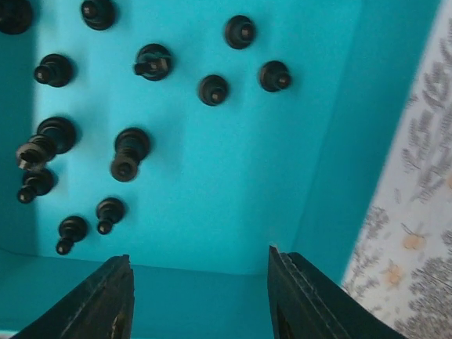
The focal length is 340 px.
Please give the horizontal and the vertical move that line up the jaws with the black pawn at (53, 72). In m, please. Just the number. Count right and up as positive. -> [-0.070, +0.041]
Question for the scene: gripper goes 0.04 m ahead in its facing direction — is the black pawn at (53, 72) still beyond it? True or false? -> True.
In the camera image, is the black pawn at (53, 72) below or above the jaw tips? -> Above.
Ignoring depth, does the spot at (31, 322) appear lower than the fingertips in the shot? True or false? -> True.
